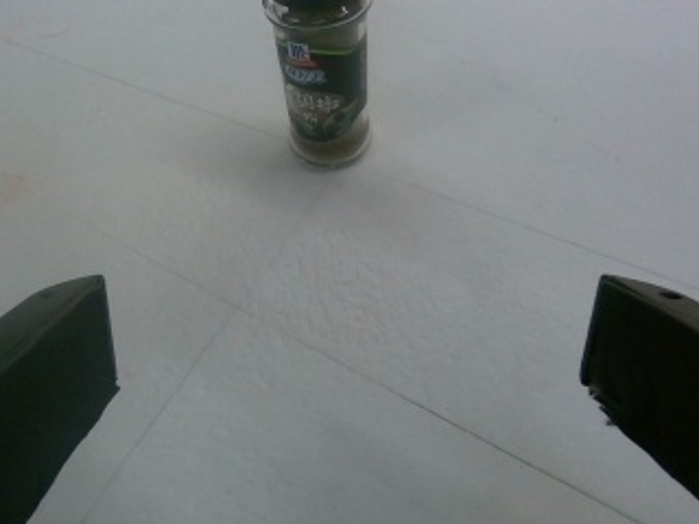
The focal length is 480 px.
The green label has a width of 3.5 centimeters.
